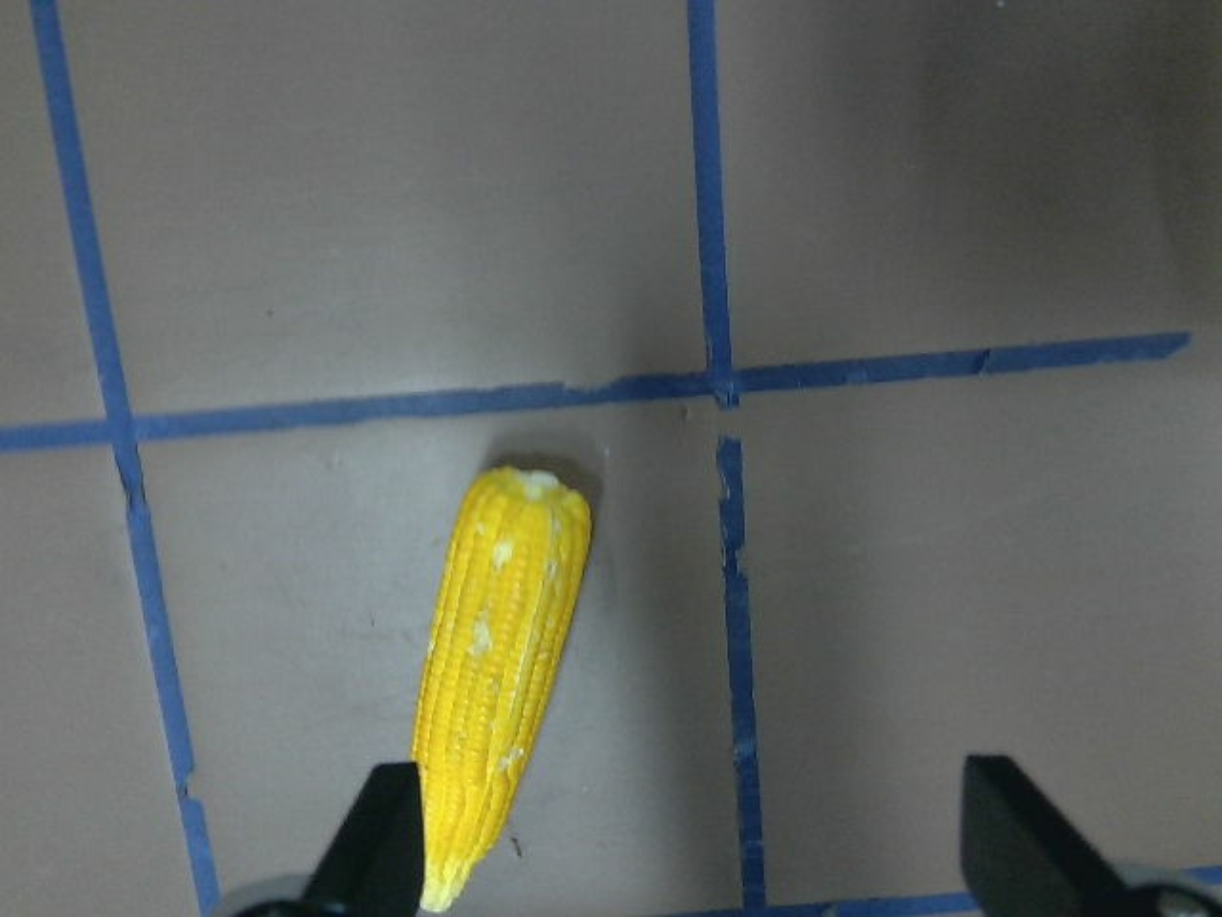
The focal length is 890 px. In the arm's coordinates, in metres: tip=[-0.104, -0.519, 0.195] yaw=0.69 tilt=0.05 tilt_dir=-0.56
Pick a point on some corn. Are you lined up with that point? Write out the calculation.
Corn: at (516, 562)
Spot straight below the gripper: (642, 524)
Error right in the picture ≈ -0.047 m
Error up in the picture ≈ -0.002 m
Picture right, in the arm's axes = (cos(yaw), sin(yaw)) = (cos(0.69), sin(0.69)) = (0.771, 0.637)
Picture up, in the arm's axes = (-sin(yaw), cos(yaw)) = (-0.637, 0.771)
Move = error right × picture right + error up × picture up = -0.047 × (0.771, 0.637) + (-0.002) × (-0.637, 0.771) = (-0.035, -0.031) m
Goal = tip + move = (-0.104, -0.519) + (-0.035, -0.031) = (-0.139, -0.550) m
Distance to move = √((-0.035)² + (-0.031)²) = 0.047 m
Lined up (within 0.02 m)? 0.047 ≥ 0.02, so no
